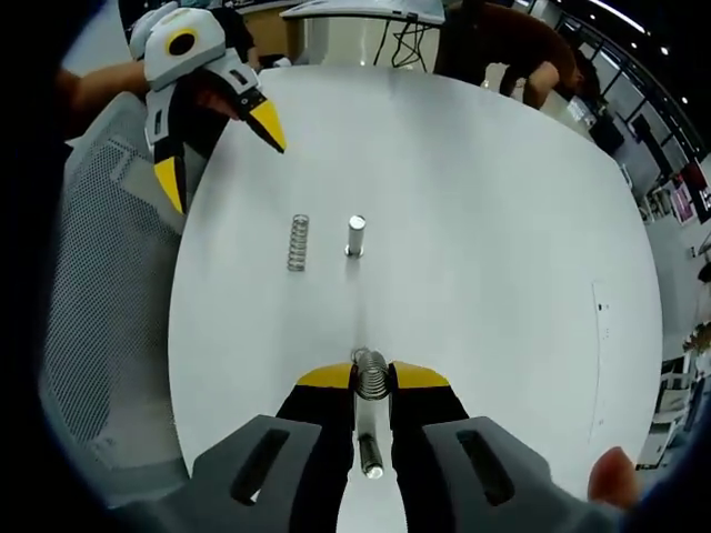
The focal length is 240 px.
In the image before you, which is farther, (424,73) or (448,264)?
(424,73)

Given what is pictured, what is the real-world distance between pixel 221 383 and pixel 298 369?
78 millimetres

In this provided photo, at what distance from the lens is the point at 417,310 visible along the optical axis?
206 mm

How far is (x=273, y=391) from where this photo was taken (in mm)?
171

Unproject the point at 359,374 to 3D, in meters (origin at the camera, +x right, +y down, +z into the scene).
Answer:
(-0.002, 0.057, 0.114)

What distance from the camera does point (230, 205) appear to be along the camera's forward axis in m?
0.22

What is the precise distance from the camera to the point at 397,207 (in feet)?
0.78

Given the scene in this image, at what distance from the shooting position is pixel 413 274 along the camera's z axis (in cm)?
21.6

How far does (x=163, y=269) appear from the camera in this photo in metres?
0.22

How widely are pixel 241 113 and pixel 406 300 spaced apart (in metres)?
0.22

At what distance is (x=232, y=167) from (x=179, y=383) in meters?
0.25

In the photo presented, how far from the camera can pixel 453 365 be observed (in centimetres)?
19.1

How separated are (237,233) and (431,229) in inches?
7.83

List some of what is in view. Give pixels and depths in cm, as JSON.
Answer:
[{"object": "spring", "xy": [371, 379], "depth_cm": 11.1}]

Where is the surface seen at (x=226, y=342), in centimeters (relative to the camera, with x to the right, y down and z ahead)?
(-12.5, 7.0, 17.9)

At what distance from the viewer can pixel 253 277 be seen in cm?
20.2

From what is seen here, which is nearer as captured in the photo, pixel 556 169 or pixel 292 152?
pixel 292 152
